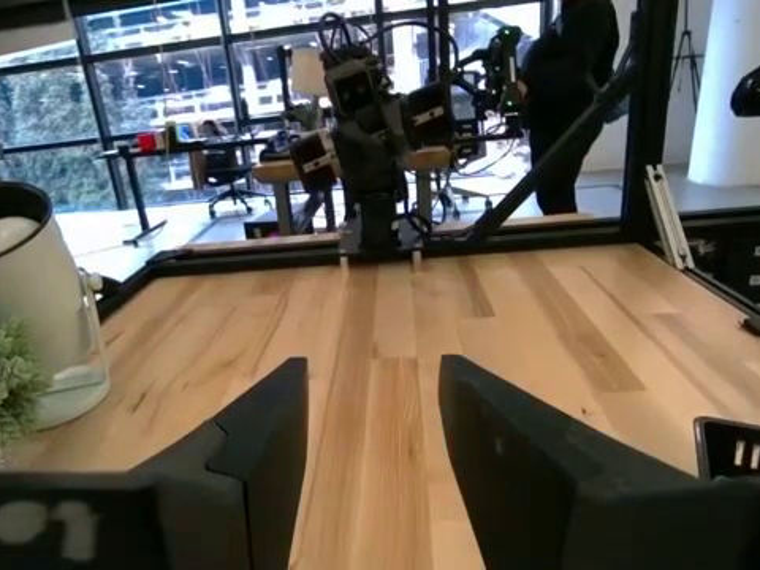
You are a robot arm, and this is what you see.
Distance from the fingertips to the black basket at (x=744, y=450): 10.8 in.
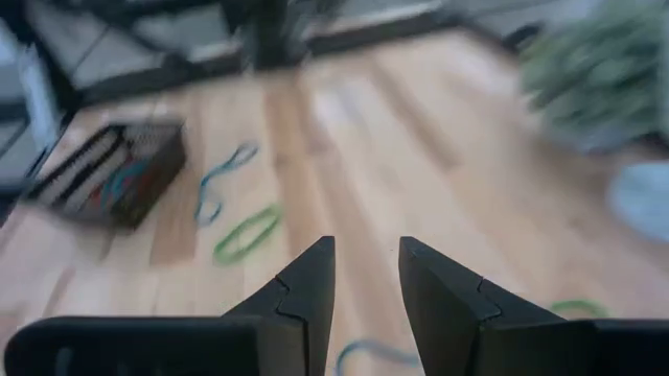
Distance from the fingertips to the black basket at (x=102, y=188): 16.0 in.
